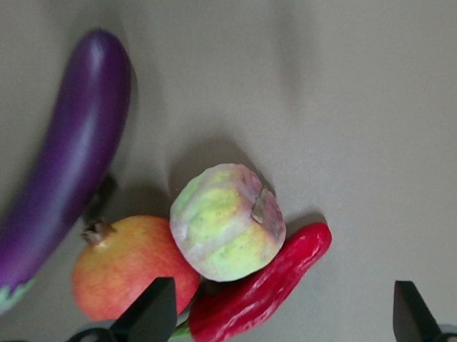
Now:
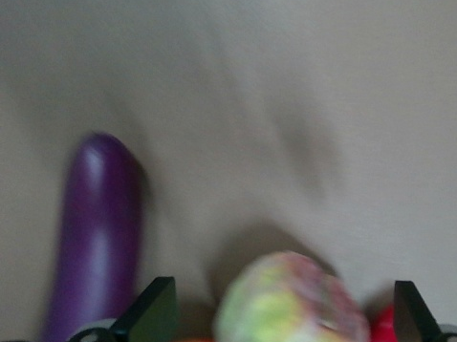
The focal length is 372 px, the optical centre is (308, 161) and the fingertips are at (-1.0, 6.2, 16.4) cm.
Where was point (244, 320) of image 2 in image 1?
[195, 203]
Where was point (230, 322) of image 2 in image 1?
[185, 204]
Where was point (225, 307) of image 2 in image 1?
[182, 194]
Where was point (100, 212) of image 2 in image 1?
[95, 96]
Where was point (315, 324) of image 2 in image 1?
[248, 216]
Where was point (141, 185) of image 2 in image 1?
[128, 83]
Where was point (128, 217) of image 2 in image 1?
[115, 108]
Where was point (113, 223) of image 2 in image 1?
[103, 107]
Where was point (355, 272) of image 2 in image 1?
[288, 193]
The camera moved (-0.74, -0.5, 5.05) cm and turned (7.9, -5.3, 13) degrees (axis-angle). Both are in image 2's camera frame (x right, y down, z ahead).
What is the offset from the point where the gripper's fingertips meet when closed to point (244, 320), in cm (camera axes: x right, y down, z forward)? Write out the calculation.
Match in image 1: (195, 203)
Lens distortion: small
Corrected for the turn = (195, 203) rotated by (-7.9, 5.3, -13) degrees = (247, 275)
Disparity in y = 275 - 320 = -45 px
Pixels from centre = 275 - 161 = 114 px
Depth = (focal length · move down - pixels from centre · move ahead) / disparity = (372 · (-0.5) - 114 · 5.05) / (-45) = (-186 - 575.7) / (-45) = -761.7 / (-45) = 16.9 cm
Right of the camera = (x - centre x) · depth / focal length = (244 - 308) · 16.9 / 372 = -2.9 cm
Down from the camera = (y - centre y) · depth / focal length = (320 - 161) · 16.9 / 372 = 7.2 cm
From the fingertips = (right, down, depth) - fingertips = (-2.9, 7.2, 16.9) - (-1.0, 6.2, 16.4) = (-1.9, 1.0, 0.5) cm
Between the fingers? maybe
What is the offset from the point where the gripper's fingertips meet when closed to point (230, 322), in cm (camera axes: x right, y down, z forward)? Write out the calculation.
Match in image 1: (185, 204)
Lens distortion: small
Corrected for the turn = (185, 204) rotated by (-7.9, 5.3, -13) degrees = (237, 278)
Disparity in y = 278 - 322 = -44 px
Pixels from centre = 278 - 161 = 117 px
Depth = (focal length · move down - pixels from centre · move ahead) / disparity = (372 · (-0.5) - 117 · 5.05) / (-44) = (-186 - 590.85) / (-44) = -776.85 / (-44) = 17.7 cm
Right of the camera = (x - centre x) · depth / focal length = (230 - 308) · 17.7 / 372 = -3.7 cm
Down from the camera = (y - centre y) · depth / focal length = (322 - 161) · 17.7 / 372 = 7.7 cm
From the fingertips = (right, down, depth) - fingertips = (-3.7, 7.7, 17.7) - (-1.0, 6.2, 16.4) = (-2.7, 1.5, 1.3) cm
Between the fingers? maybe
